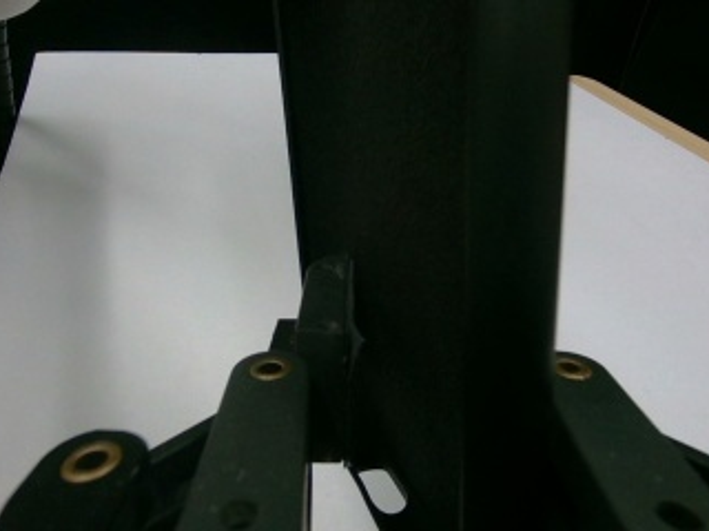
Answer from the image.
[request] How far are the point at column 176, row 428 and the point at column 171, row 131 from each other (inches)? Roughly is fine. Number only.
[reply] 9
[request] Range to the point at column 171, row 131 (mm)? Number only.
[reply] 322
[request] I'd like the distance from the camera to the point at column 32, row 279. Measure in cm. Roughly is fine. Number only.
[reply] 21
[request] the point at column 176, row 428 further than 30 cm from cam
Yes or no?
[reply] no
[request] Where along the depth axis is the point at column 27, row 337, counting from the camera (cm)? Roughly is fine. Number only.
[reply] 19
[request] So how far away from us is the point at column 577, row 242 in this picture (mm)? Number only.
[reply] 279
